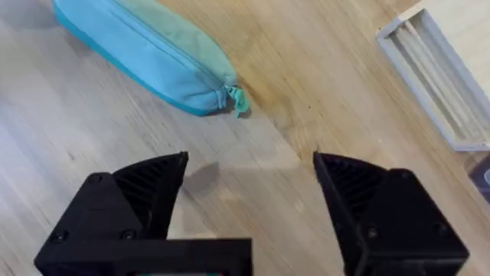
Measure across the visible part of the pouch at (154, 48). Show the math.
Real size ≈ 8.7 cm
Endpoints: (133, 79), (178, 15)
Apparent size = sqrt((178 - 133)^2 + (79 - 15)^2) = 78 px
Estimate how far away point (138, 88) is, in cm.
33.9
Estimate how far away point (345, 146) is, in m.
0.354
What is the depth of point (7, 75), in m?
0.327
